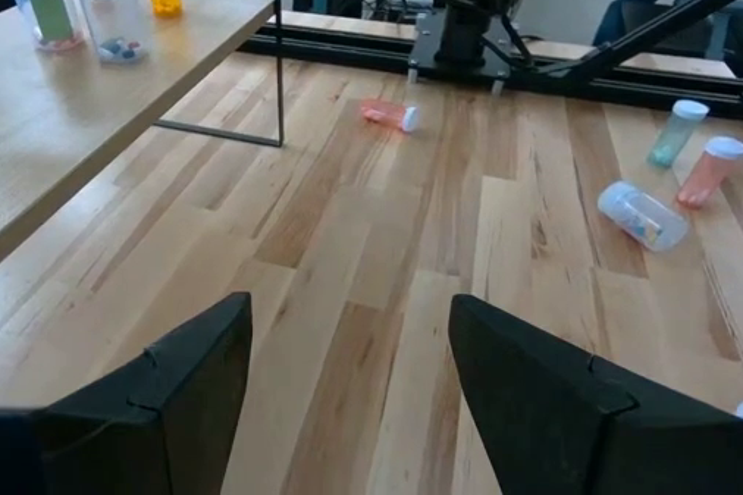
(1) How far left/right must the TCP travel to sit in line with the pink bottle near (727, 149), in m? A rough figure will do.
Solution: 0.33 m to the right
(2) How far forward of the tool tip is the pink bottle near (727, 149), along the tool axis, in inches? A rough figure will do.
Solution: 12 in
